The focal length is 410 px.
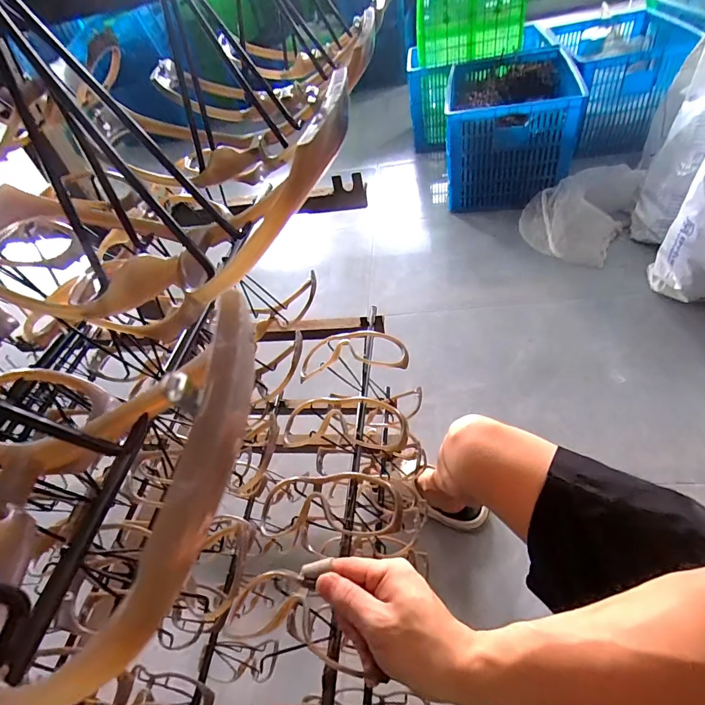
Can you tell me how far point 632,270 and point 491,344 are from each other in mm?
513

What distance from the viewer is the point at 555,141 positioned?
140.3 cm

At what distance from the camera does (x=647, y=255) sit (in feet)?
4.017

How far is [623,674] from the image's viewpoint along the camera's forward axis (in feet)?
0.860

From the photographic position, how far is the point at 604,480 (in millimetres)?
408

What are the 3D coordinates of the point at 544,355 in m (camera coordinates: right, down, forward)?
(0.503, 0.007, 1.077)

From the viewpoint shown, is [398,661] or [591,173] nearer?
[398,661]

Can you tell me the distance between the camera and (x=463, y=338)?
1120 mm

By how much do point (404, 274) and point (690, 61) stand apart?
1098 millimetres

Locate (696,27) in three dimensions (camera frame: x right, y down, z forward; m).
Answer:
(1.323, -1.250, 1.576)

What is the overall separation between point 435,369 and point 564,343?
357 mm

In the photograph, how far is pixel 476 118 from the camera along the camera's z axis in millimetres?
1320

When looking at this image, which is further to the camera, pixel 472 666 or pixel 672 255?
pixel 672 255

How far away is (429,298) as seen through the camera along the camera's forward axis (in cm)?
125.4

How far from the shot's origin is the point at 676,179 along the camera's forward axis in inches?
47.33

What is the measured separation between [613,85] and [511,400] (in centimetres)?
146.6

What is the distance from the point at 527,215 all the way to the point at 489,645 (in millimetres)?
1387

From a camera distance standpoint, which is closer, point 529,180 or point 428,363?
point 428,363

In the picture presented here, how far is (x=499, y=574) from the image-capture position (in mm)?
731

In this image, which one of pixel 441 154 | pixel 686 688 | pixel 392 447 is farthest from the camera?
pixel 441 154

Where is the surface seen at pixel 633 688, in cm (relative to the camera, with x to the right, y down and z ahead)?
(17.8, 21.2, 26.0)

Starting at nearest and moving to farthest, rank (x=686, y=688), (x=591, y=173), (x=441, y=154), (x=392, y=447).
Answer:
1. (x=686, y=688)
2. (x=392, y=447)
3. (x=591, y=173)
4. (x=441, y=154)

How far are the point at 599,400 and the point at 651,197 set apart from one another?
0.740 meters
